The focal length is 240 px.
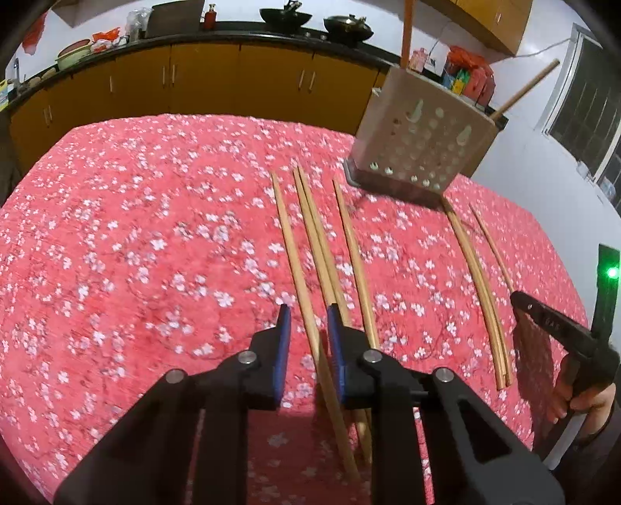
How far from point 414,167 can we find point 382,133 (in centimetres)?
5.8

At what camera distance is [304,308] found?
15.0 cm

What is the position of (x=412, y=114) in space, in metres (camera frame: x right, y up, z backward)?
(0.097, 0.130, -0.181)

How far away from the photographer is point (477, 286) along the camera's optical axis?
20.4cm

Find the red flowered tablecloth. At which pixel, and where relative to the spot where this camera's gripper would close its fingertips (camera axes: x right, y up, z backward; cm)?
[117,233], offset (-15.4, 5.1, -1.4)

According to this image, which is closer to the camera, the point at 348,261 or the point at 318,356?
the point at 318,356

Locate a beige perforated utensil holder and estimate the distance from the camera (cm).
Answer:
(423, 144), 20.7 cm

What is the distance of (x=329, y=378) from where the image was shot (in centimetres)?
12.6

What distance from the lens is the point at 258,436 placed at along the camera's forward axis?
9.6 cm

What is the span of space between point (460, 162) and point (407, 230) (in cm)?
11.0

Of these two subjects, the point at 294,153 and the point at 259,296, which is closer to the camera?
the point at 259,296

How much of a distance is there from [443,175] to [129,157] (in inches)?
14.59

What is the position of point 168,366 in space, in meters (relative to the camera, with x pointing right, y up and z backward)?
(-0.079, -0.063, -0.106)

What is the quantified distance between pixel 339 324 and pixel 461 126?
229 millimetres

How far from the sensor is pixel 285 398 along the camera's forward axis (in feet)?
0.372

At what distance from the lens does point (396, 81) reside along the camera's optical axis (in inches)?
6.18

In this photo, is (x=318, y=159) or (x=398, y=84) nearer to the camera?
(x=398, y=84)

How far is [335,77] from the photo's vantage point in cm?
100.9

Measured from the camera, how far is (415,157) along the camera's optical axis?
22.3cm
